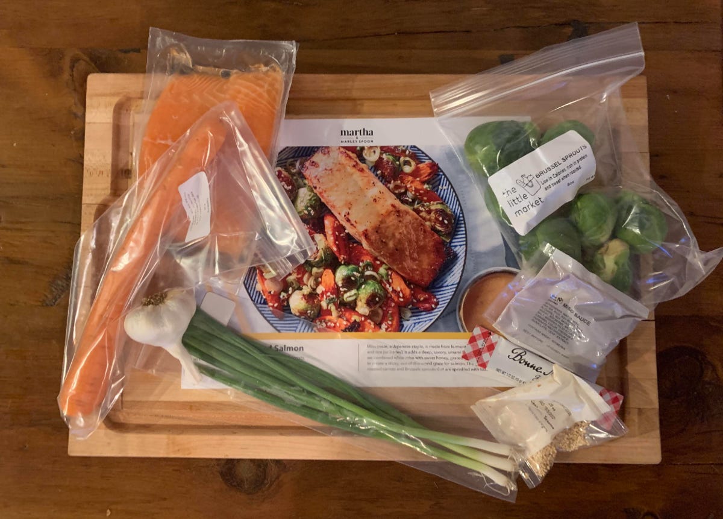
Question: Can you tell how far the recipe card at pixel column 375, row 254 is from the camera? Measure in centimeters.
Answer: 56.0 centimetres

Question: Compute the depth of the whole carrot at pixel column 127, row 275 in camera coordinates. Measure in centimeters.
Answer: 53.3 centimetres

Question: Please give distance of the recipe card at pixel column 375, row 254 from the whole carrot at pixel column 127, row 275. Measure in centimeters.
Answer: 19.6 centimetres

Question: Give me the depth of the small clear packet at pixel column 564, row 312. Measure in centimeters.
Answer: 52.7 centimetres

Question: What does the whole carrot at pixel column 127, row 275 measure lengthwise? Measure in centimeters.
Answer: 25.4 centimetres

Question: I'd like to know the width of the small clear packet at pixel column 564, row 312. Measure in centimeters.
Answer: 10.3 centimetres

